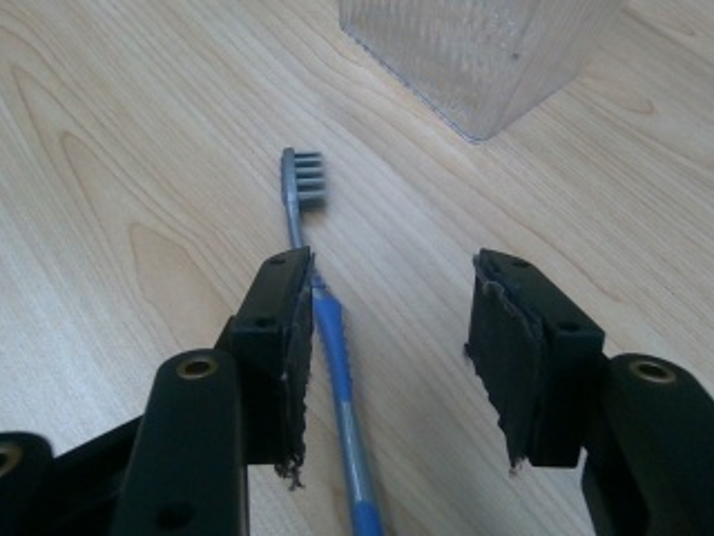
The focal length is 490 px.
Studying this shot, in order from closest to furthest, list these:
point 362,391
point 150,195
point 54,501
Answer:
point 54,501 → point 362,391 → point 150,195

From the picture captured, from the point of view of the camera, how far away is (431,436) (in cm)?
16.6

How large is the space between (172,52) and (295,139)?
0.080m

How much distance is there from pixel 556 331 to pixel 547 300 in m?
0.011

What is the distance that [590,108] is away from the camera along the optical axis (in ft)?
0.763

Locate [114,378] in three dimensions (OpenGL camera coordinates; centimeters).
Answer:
(-8.4, -3.8, -16.6)

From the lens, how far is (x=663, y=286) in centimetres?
19.6

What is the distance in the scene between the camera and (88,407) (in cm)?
16.1

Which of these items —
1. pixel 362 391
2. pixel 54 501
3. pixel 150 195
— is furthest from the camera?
pixel 150 195

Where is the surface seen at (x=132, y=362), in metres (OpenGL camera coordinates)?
(-0.079, -0.034, -0.168)

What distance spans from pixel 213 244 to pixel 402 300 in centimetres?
7.7

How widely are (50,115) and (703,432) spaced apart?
25.0 cm

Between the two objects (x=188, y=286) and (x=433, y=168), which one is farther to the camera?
(x=433, y=168)

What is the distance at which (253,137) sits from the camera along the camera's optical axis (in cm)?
21.3

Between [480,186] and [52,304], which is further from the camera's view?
[480,186]

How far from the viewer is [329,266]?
0.622ft

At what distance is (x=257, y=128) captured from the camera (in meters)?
0.215

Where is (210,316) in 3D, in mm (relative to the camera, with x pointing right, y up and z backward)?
(-54, -18, -178)

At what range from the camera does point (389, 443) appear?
0.537 feet

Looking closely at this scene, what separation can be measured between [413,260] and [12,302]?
152 mm

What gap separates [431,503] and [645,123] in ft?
0.647

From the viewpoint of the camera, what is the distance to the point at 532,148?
221 millimetres

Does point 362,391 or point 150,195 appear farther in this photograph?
point 150,195
